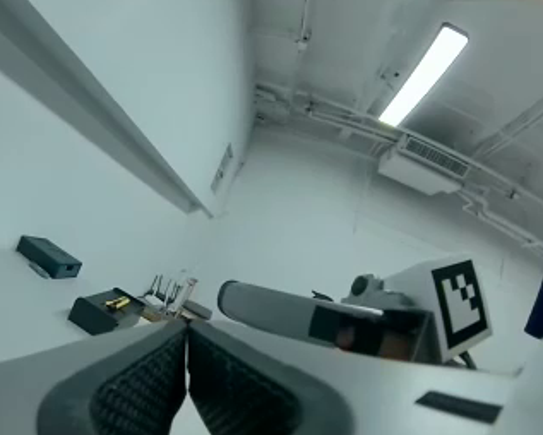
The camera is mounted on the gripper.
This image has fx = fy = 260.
Check: the spot at (201,268) nearer than 4.3 metres to camera?
Yes

Which is nearer to us in this shot, the spot at (96,353) or the spot at (375,177)?
The spot at (96,353)

Pick the farther one: the spot at (350,172) or the spot at (256,346).
The spot at (350,172)

